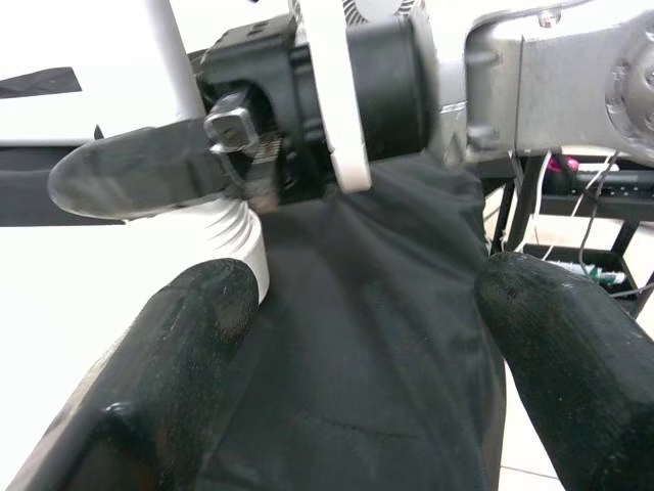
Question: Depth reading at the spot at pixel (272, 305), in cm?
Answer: 19.7cm or so.

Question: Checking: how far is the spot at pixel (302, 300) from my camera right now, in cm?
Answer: That's 19.8cm.

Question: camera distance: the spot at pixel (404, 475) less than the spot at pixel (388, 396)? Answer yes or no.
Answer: yes

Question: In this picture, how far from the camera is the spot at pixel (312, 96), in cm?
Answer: Approximately 11.7cm.

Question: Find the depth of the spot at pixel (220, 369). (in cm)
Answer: It's 7.7cm away.

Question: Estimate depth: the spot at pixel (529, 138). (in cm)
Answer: Around 12.5cm.

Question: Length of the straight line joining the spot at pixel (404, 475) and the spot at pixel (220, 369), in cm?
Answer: About 8.6cm.

